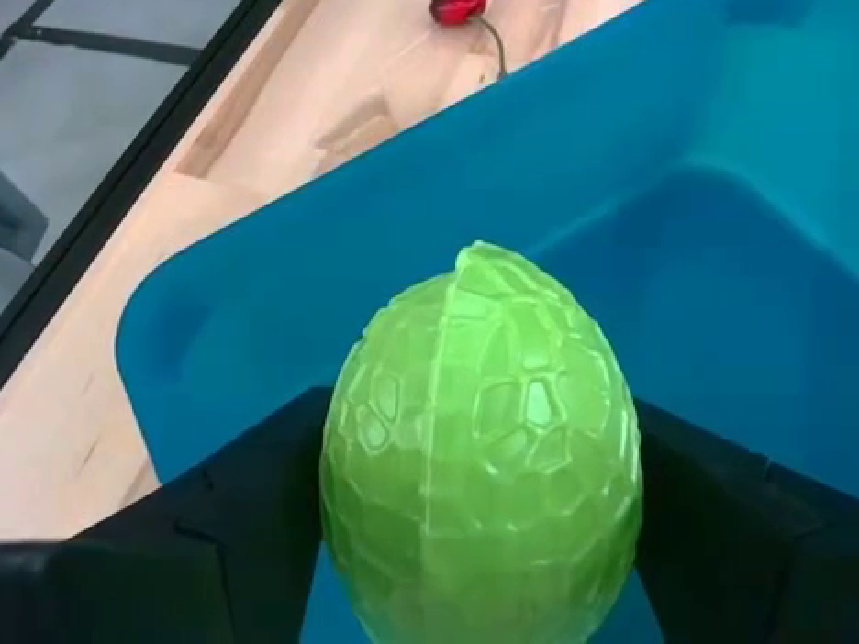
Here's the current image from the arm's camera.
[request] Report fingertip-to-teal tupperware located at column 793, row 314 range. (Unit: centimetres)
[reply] 11.0
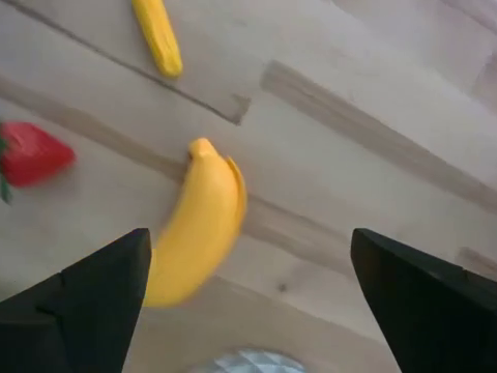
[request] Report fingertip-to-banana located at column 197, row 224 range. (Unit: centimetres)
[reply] 7.3
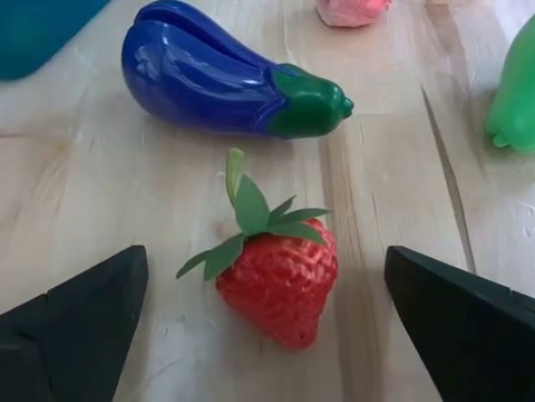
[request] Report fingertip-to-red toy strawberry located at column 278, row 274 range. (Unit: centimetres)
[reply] 2.5
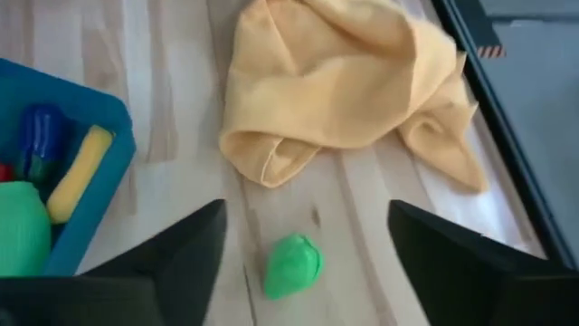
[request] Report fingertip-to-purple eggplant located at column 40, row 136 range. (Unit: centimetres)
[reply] 26.4
